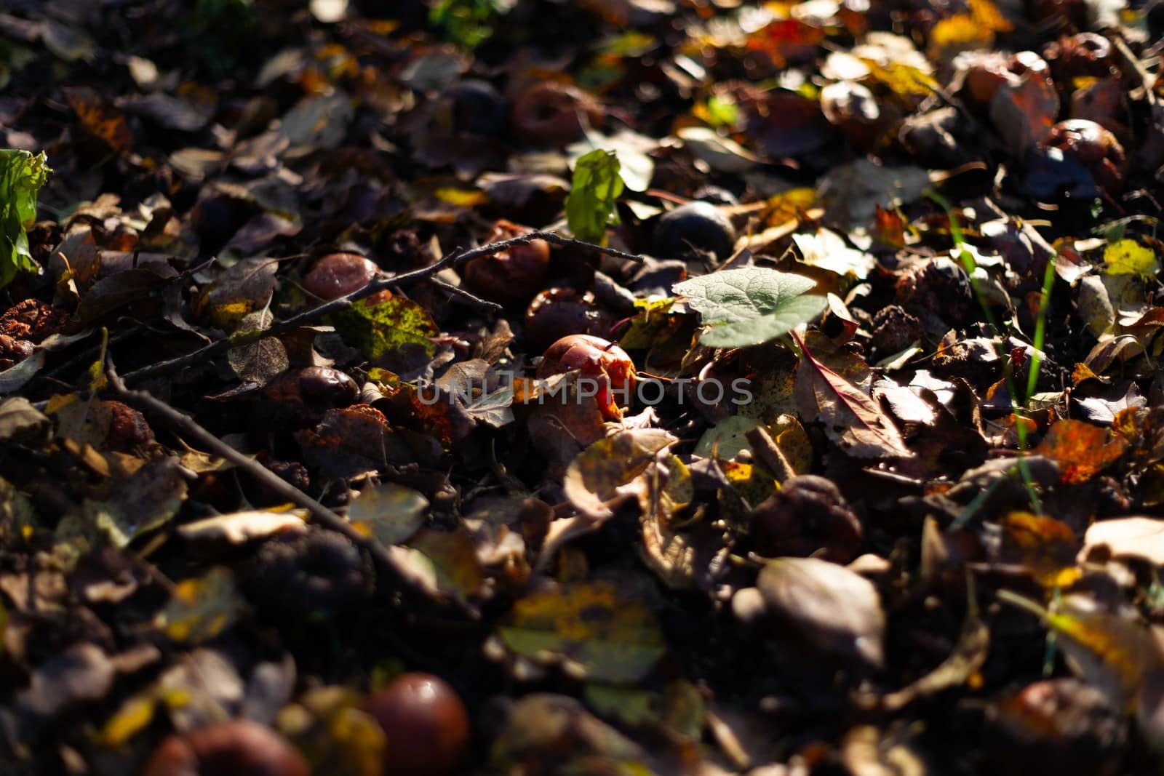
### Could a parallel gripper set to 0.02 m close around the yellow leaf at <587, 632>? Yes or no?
no

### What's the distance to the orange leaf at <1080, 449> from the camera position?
about 0.571 m

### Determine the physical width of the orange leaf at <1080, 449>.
about 0.037 m

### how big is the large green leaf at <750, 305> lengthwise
about 0.068 m

